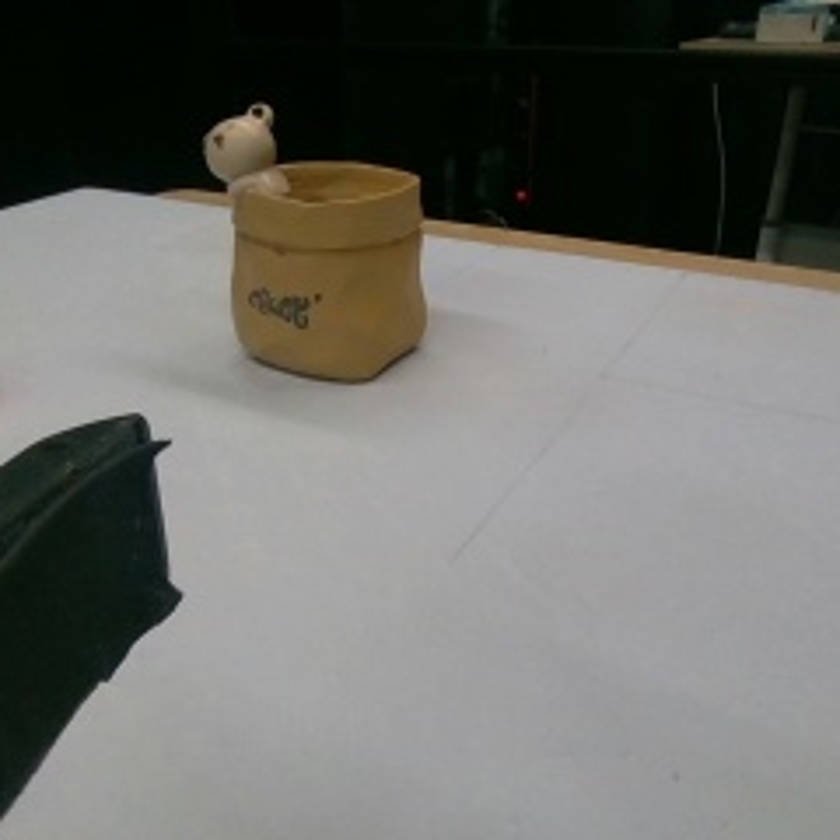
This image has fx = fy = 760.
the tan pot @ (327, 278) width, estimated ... 0.076 metres.
